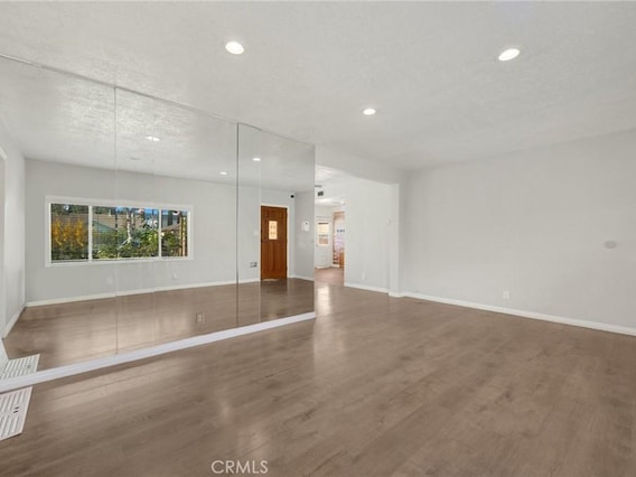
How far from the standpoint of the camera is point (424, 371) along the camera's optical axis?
2.97 metres

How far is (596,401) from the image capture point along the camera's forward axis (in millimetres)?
2470

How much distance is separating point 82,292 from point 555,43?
4.89 metres

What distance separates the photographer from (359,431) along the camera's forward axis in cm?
204

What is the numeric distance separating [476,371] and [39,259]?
4492 mm

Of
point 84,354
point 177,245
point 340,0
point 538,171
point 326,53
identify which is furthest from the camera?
point 538,171

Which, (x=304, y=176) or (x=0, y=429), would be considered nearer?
(x=0, y=429)

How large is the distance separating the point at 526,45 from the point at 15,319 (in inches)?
207

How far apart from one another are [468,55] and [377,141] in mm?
2183

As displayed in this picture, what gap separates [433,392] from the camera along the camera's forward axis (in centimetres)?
257

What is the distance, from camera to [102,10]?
6.33 ft

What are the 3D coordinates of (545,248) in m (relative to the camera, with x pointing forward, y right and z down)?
(4.87, 3.62, 0.15)

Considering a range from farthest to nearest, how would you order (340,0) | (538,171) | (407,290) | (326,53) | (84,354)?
(407,290) → (538,171) → (84,354) → (326,53) → (340,0)

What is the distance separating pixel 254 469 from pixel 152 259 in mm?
2731

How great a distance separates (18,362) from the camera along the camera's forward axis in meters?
2.79

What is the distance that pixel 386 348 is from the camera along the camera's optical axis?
355 centimetres

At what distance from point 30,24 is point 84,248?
1996mm

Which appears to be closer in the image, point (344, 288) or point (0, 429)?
point (0, 429)

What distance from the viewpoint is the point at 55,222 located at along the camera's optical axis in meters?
3.01

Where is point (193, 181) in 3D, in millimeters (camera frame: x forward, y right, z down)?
(4089, -1697, -767)

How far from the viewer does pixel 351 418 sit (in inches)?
86.0

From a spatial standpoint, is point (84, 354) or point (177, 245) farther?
point (177, 245)

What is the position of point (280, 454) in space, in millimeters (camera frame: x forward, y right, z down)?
(1826, -228, 1302)
